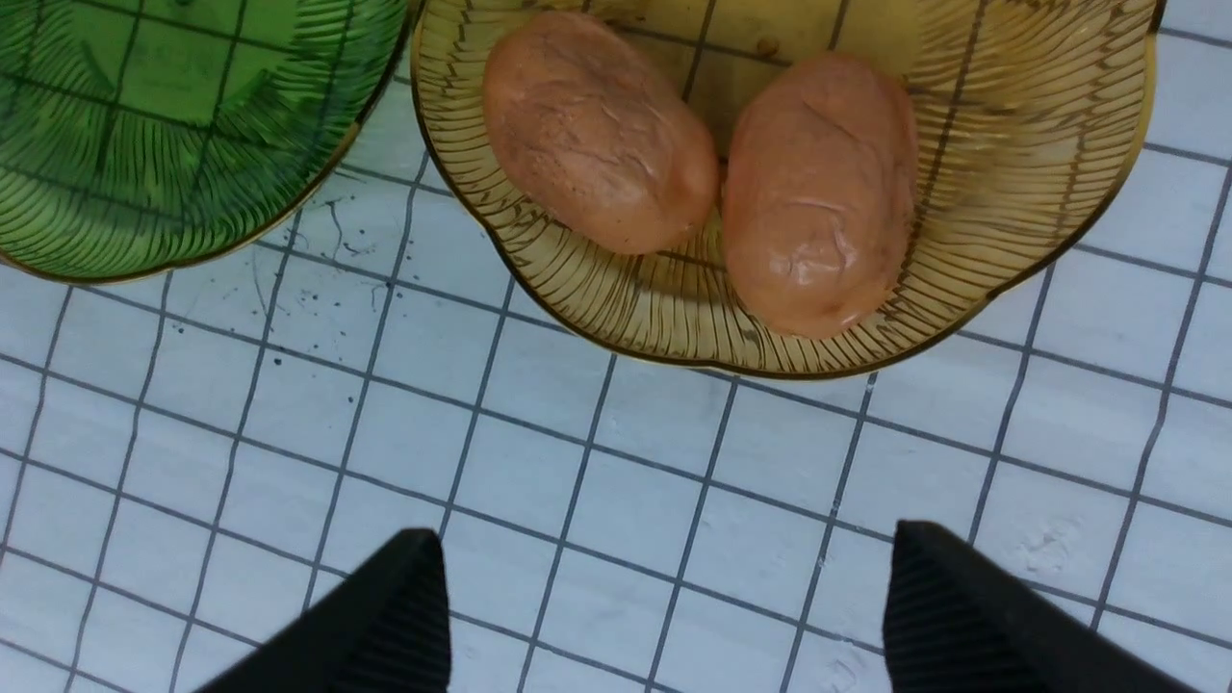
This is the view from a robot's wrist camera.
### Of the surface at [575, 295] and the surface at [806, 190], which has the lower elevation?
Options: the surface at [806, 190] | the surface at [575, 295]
the surface at [575, 295]

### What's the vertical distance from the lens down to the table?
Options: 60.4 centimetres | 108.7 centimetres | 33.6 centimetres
33.6 centimetres

